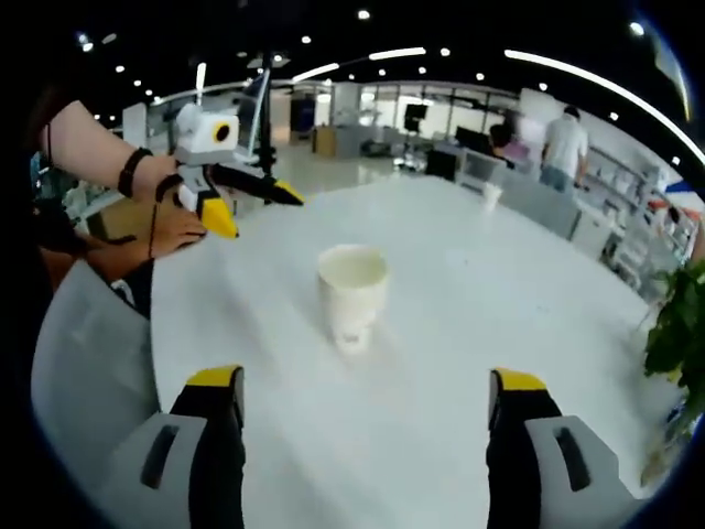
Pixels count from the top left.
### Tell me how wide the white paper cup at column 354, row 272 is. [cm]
Approx. 6.5 centimetres.

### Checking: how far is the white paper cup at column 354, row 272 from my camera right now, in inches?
Approx. 9.0 inches.

